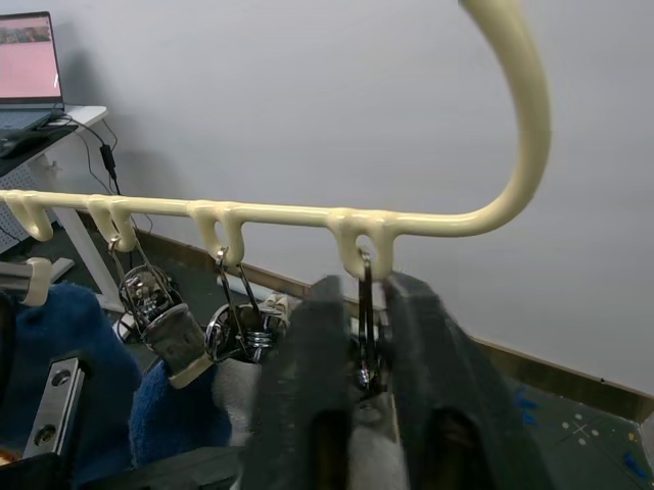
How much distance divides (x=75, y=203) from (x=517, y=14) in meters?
0.14

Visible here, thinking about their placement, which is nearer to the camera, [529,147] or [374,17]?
[529,147]

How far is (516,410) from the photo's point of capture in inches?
2.60

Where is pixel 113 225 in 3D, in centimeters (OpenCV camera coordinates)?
(-7.2, -0.6, 13.2)

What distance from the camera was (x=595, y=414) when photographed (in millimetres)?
959

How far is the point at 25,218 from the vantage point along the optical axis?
0.16 metres

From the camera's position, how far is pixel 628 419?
94.9 cm

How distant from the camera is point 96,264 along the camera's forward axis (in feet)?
3.60

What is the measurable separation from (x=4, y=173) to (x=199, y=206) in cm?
98.0

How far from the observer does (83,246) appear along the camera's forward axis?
3.484 feet

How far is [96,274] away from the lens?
1110 mm

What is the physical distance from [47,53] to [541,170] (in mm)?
1246

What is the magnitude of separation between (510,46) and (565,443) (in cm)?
110.7

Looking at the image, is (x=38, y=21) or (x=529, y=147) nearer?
(x=529, y=147)

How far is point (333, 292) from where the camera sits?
0.286ft

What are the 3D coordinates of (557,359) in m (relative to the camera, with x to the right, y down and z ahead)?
(0.554, 0.286, 0.959)

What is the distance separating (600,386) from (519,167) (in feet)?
3.61

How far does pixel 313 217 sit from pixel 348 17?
2.450 ft

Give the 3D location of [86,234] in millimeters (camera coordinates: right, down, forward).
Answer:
(-649, -20, 1059)

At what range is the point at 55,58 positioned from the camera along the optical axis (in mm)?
978
